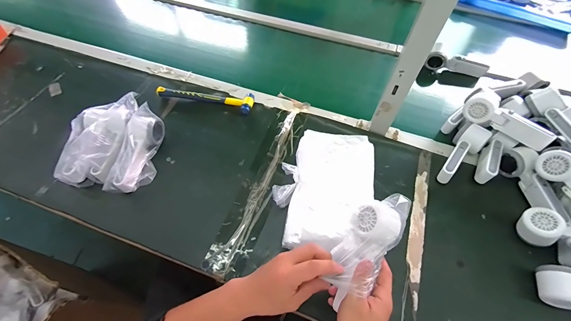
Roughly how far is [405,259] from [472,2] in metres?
0.97

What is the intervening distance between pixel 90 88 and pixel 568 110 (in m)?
1.17

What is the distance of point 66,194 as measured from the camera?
0.56 meters

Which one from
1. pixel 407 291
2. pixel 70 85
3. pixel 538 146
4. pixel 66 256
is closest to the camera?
pixel 407 291

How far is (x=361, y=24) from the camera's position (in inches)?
43.36

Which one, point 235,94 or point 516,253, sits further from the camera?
point 235,94

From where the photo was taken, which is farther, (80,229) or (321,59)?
(80,229)

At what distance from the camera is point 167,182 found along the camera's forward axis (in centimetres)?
56.4

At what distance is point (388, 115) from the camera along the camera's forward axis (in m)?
0.57

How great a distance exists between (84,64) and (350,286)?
878 mm

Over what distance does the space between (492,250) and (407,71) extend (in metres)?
0.37

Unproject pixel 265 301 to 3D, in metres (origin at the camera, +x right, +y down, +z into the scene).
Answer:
(-0.026, 0.180, 0.340)

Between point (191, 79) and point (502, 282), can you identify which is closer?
point (502, 282)

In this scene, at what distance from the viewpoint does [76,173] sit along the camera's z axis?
0.52m

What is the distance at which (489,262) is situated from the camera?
19.19 inches

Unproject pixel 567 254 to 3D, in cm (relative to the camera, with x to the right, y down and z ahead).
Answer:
(50.3, 16.7, 47.5)

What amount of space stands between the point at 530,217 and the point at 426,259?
8.00 inches

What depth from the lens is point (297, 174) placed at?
515 mm

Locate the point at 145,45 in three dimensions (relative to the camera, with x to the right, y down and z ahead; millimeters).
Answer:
(-444, -365, 842)

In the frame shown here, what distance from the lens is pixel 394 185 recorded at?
55.6cm

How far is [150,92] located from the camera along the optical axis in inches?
27.38

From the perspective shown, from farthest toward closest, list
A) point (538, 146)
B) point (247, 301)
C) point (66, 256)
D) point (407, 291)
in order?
1. point (66, 256)
2. point (538, 146)
3. point (407, 291)
4. point (247, 301)

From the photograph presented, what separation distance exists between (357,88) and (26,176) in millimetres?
799
